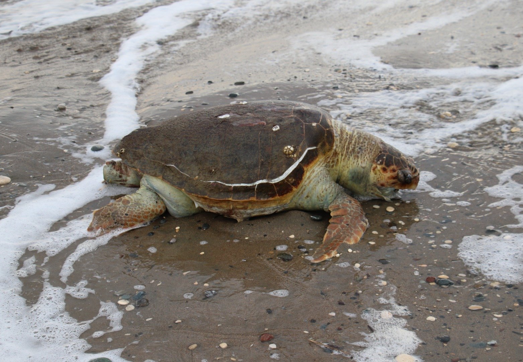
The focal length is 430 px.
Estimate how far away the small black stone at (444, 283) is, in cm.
283.2
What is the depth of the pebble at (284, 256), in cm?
321.5
